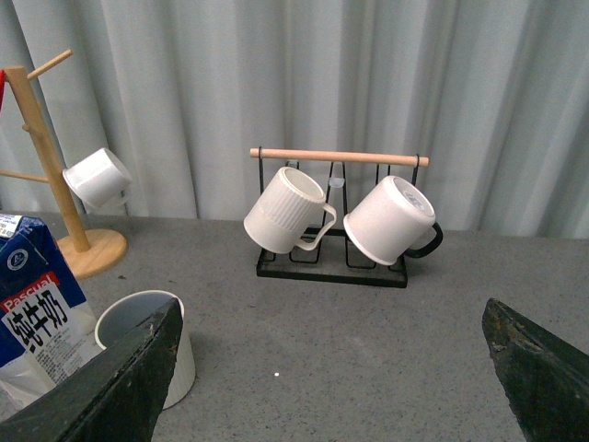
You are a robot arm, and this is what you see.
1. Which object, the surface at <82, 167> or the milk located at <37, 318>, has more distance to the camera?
The surface at <82, 167>
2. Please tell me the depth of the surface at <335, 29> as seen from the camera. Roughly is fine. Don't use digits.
Twenty-one inches
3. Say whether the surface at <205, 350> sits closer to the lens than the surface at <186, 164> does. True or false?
True
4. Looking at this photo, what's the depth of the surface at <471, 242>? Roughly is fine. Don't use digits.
Twenty-five inches
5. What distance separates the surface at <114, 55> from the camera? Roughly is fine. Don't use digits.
Twenty-one inches
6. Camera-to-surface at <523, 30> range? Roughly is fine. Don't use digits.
Twenty inches
